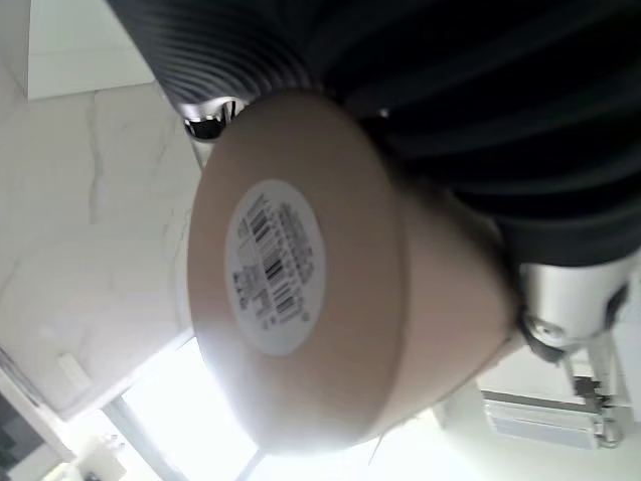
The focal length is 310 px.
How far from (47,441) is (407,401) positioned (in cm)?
118.0

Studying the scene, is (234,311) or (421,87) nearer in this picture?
(421,87)

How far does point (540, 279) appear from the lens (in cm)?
7.1

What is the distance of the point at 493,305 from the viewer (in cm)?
7.3

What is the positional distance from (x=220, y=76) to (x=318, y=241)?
0.164 ft

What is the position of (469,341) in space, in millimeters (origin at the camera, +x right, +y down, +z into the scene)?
(33, 23, 69)

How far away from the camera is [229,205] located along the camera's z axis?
0.086m

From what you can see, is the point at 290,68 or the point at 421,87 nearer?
the point at 421,87

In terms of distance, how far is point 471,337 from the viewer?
0.069 meters

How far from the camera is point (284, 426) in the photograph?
0.237ft

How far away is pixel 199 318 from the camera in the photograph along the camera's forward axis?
0.097 m

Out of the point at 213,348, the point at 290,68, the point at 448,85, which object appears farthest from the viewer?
the point at 213,348

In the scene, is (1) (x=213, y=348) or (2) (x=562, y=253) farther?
(1) (x=213, y=348)

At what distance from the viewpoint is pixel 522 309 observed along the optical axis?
0.081 meters

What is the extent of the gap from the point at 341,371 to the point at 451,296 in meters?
0.027

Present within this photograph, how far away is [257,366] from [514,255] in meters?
0.068

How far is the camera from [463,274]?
0.212 feet

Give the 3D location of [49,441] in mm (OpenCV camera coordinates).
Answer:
(-731, 542, 816)

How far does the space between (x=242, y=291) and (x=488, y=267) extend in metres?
0.061

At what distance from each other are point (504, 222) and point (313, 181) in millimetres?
40

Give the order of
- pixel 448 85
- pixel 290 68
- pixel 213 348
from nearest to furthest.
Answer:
pixel 448 85 → pixel 290 68 → pixel 213 348

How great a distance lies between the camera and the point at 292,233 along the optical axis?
70 millimetres

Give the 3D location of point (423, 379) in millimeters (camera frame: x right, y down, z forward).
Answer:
(20, 28, 60)
